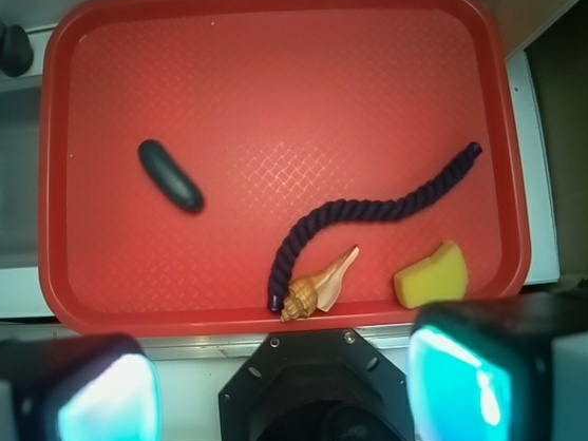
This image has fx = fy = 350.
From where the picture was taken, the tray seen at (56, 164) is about 29 centimeters away.
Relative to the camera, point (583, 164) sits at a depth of 28 centimeters.
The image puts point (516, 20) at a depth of 29 centimeters.
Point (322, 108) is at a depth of 31 centimeters.
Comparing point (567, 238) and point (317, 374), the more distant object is point (567, 238).
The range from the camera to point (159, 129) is 30 centimeters.
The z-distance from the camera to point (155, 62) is 31 centimeters.
